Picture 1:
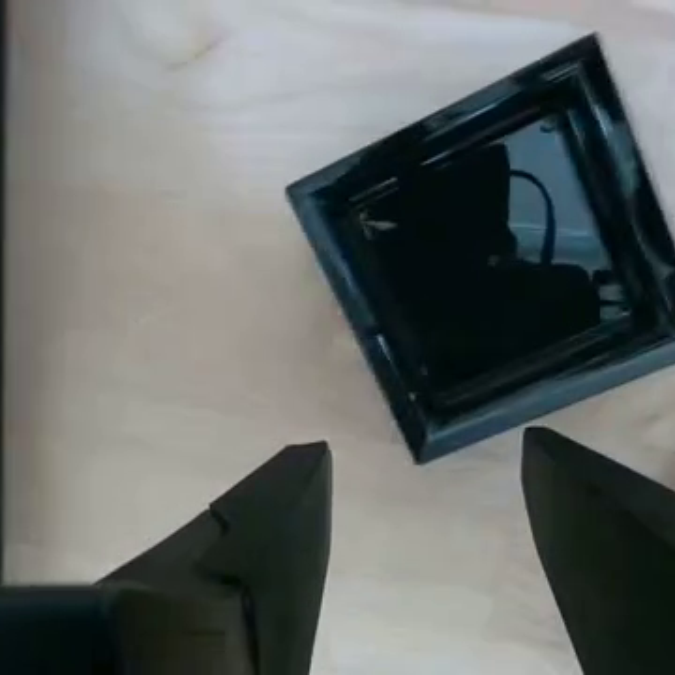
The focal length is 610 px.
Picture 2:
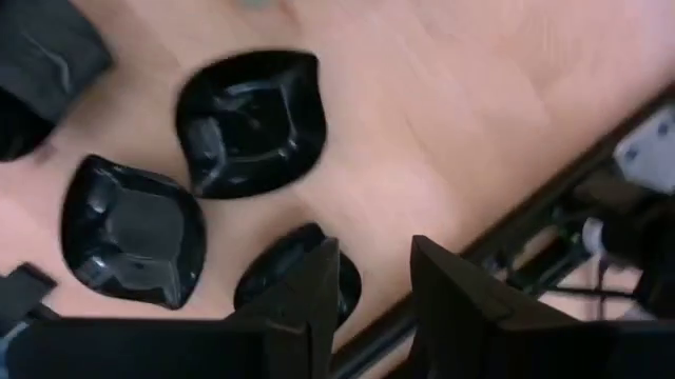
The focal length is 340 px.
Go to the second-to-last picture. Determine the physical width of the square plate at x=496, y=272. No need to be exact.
7 cm
